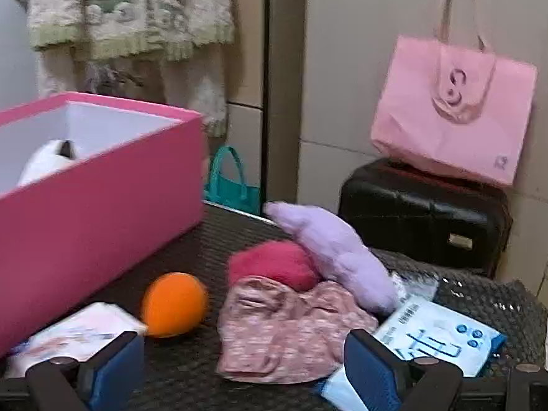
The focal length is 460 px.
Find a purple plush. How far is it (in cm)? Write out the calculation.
Pixel: (335, 255)
Edges: (293, 204), (392, 312)
Size in pixels = √((392 - 293)² + (312 - 204)²) = 147 px
Physical size ≈ 10.3 cm
Distance = focal length × physical size / size in pixels = 460 × 10.3 / 147 = 32.2 cm
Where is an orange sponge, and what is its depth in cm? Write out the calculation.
Pixel: (173, 304)
Edges: (141, 305), (208, 305)
Size in pixels = 208 - 141 = 67 px
Physical size ≈ 4.5 cm
Distance = focal length × physical size / size in pixels = 460 × 4.5 / 67 = 30.9 cm
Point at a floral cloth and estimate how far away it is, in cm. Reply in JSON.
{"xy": [289, 332], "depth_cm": 28.1}
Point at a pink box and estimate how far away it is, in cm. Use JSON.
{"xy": [74, 234], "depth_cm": 31.9}
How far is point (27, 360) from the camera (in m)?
0.254
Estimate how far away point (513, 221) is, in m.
0.954
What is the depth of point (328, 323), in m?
0.285
